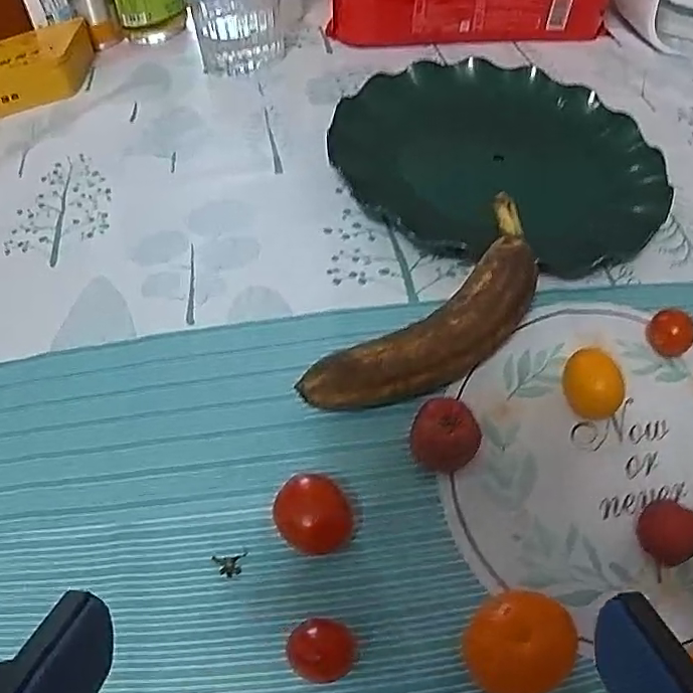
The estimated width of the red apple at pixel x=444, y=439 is 3.2 centimeters.
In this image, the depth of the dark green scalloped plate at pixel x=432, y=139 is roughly 41.3 centimeters.
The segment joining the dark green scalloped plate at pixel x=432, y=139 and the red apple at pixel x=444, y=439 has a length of 25.6 centimeters.
